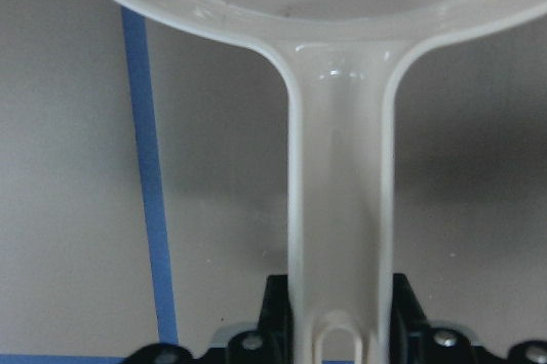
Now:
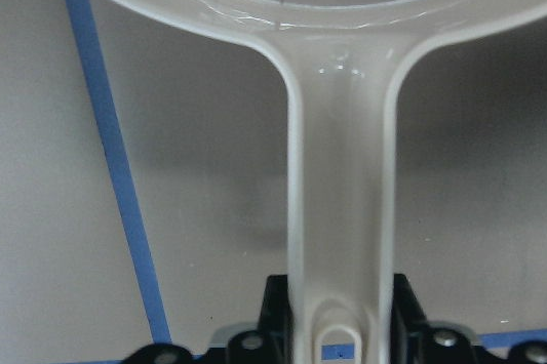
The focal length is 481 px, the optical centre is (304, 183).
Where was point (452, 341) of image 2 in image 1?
on the gripper
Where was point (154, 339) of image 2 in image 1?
[160, 341]
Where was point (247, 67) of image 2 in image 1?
hidden
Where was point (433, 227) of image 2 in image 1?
[458, 242]
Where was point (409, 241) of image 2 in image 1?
[433, 256]
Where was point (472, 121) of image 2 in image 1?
[504, 136]
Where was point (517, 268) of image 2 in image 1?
[543, 293]
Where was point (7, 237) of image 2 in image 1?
[31, 221]
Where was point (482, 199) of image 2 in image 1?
[510, 217]
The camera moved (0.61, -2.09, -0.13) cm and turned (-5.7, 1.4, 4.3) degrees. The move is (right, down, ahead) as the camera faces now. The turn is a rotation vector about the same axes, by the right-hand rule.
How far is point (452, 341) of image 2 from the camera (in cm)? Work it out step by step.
Same point in image 1: it moves with the camera, so can't triangulate
Depth by eye ≈ 10.9 cm
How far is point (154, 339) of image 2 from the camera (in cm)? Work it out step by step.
Same point in image 1: (160, 341)
Lens distortion: small
With the camera's turn undone = (160, 341) rotated by (5.7, -1.4, -4.3) degrees = (162, 301)
Shift in y = 301 - 339 = -38 px
Pixels from centre = 301 - 183 = 118 px
Depth = (focal length * move down - pixels from centre * move ahead) / shift = (481 * (-2.09) - 118 * (-0.13)) / (-38) = (-1005.29 - (-15.34)) / (-38) = -989.95 / (-38) = 26.1 cm
